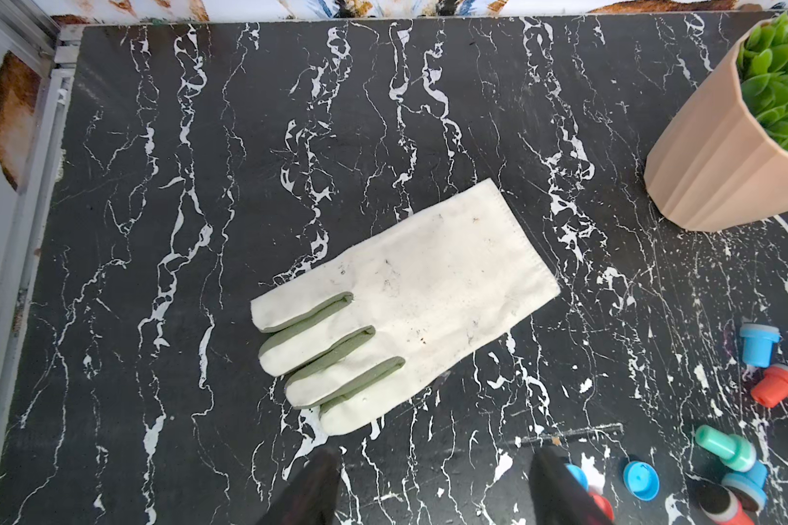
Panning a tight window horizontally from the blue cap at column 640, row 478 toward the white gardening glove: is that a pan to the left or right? left
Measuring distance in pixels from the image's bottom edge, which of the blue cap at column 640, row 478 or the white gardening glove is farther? the white gardening glove
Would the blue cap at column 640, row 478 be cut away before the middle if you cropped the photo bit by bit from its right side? yes
